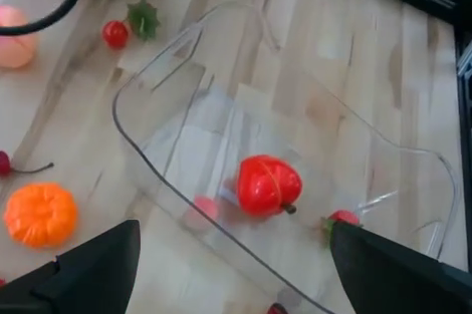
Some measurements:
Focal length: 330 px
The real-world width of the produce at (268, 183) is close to 5.9 cm.
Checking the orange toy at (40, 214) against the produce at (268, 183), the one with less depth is the orange toy.
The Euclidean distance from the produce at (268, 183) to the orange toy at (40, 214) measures 18.4 cm.
